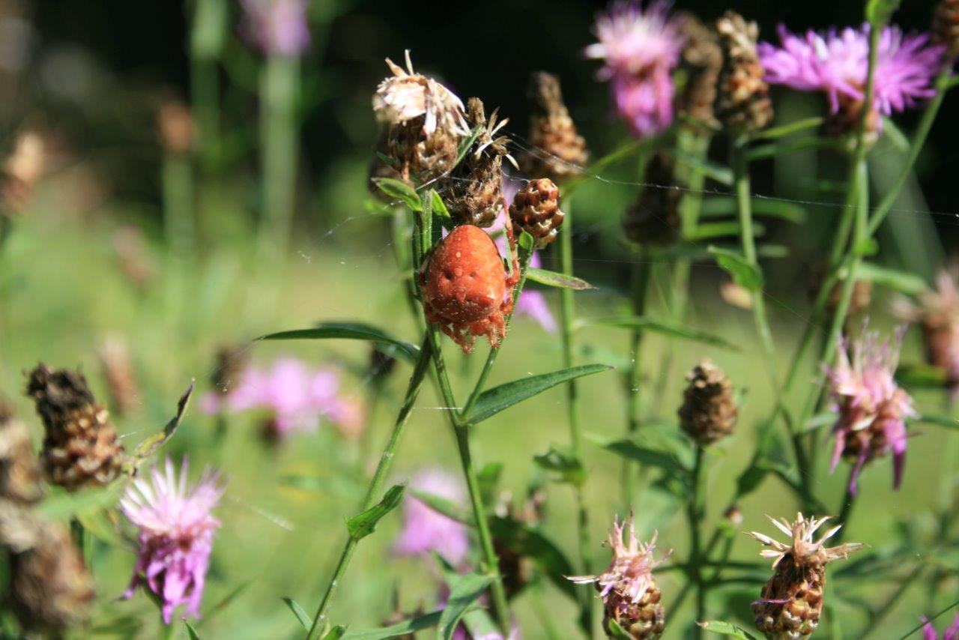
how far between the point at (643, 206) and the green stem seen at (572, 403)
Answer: about 4.4 cm
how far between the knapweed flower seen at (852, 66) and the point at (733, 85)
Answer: about 2.4 cm
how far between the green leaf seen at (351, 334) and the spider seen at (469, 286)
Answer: about 2.6 cm
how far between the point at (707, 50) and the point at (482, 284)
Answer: about 13.8 cm
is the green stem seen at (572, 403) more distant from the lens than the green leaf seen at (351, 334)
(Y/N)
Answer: Y
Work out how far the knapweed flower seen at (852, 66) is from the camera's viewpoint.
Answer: about 31.3 cm
